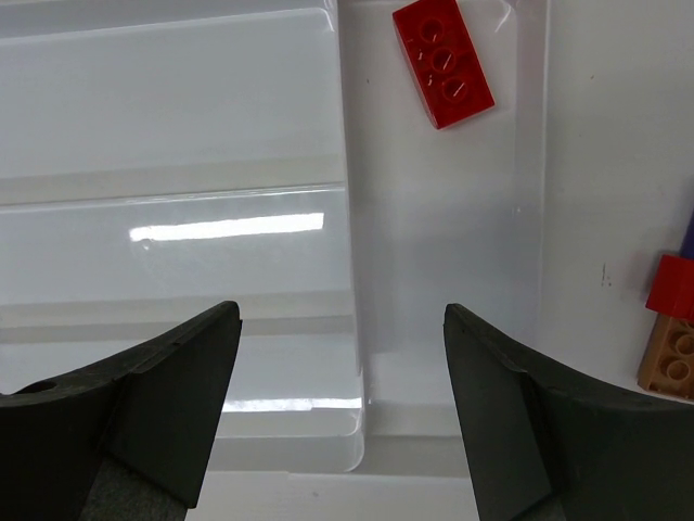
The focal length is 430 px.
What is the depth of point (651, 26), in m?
0.229
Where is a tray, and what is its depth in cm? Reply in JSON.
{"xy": [343, 217], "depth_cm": 25.3}
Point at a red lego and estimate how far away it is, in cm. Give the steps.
Position in the image: (444, 61)
Edges: (412, 71), (473, 48)
Apparent size = √((473 - 412)² + (71 - 48)²) = 65 px
Real size ≈ 3.3 cm
Depth = focal length · real size / apparent size = 430 · 3.3 / 65 = 21.8 cm
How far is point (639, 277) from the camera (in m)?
0.249
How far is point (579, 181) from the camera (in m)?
0.244
